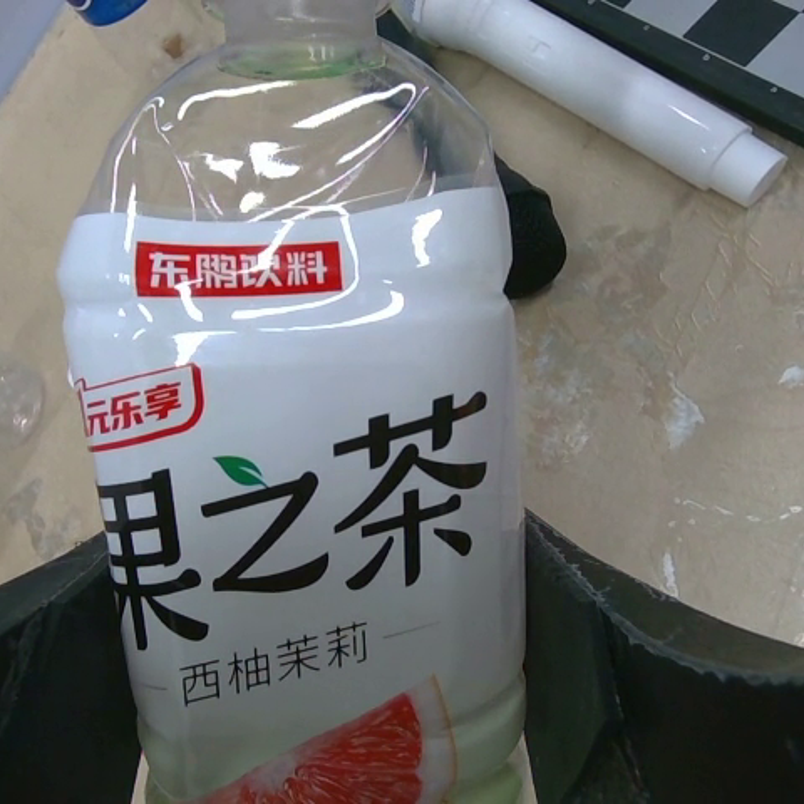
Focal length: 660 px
> I'm curious how wide the white cap @ (747, 168) is.
[A] 0.050 m
[B] 0.025 m
[C] 0.006 m
[D] 0.013 m
B
> Which one is closer to the lens, the white cap @ (747, 168) or the bottle @ (288, 325), in this image?
[A] the bottle
[B] the white cap
A
